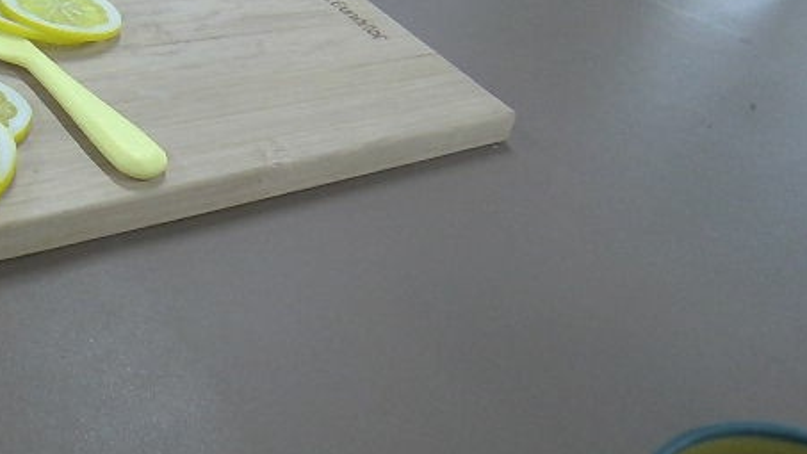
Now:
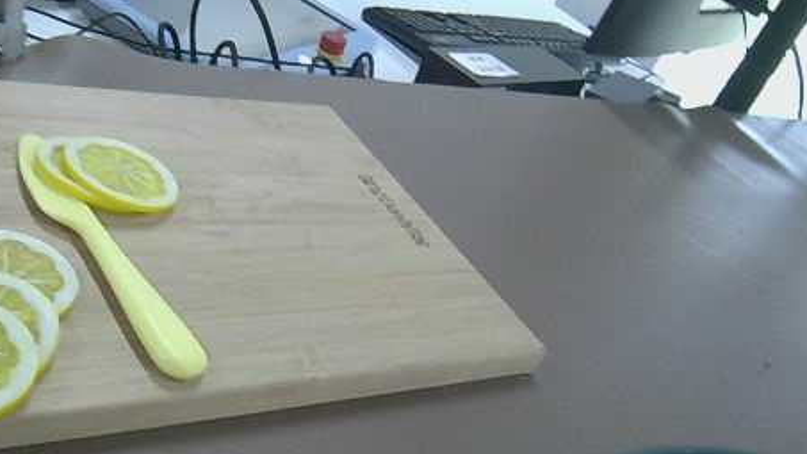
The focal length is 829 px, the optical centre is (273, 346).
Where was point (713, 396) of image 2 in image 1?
[699, 141]
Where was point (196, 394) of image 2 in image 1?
[162, 190]
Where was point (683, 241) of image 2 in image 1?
[660, 8]
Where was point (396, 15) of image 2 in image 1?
out of view
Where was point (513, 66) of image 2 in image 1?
out of view
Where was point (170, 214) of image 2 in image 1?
[116, 42]
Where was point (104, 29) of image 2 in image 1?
out of view
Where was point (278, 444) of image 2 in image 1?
[253, 232]
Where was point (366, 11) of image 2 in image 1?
out of view
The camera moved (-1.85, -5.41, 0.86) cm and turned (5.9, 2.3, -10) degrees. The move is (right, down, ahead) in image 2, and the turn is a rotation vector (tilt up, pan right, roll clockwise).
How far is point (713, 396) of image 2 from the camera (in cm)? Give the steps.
Same point in image 1: (699, 141)
Lens distortion: small
With the camera's turn undone = (699, 141) rotated by (-5.9, -2.3, 10) degrees = (672, 303)
Disparity in y = 303 − 396 = -93 px
Pixels from centre = 303 − 346 = -43 px
Depth = (focal length × move down − pixels from centre × move ahead) ÷ disparity = (829 × (-5.41) − (-43) × 0.86) ÷ (-93) = (-4484.89 − (-36.98)) ÷ (-93) = -4447.91 ÷ (-93) = 47.8 cm
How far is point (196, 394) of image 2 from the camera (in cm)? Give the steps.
Same point in image 1: (162, 190)
Lens distortion: small
With the camera's turn undone = (162, 190) rotated by (-5.9, -2.3, 10) degrees = (151, 256)
Disparity in y = 256 − 394 = -138 px
Pixels from centre = 256 − 346 = -90 px
Depth = (focal length × move down − pixels from centre × move ahead) ÷ disparity = (829 × (-5.41) − (-90) × 0.86) ÷ (-138) = (-4484.89 − (-77.4)) ÷ (-138) = -4407.49 ÷ (-138) = 31.9 cm
